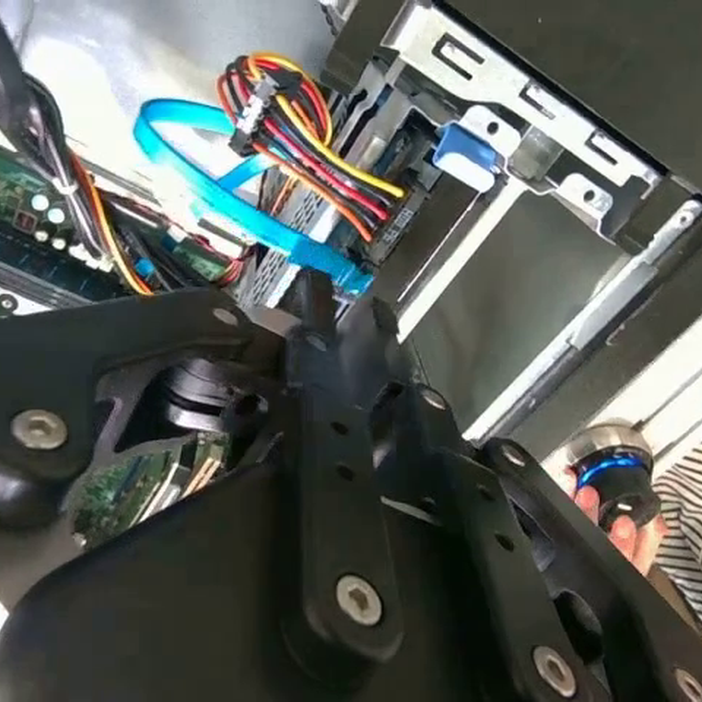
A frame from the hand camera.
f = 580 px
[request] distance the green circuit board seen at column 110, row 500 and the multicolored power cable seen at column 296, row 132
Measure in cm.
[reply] 34
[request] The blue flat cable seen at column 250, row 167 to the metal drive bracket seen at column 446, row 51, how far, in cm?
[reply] 12
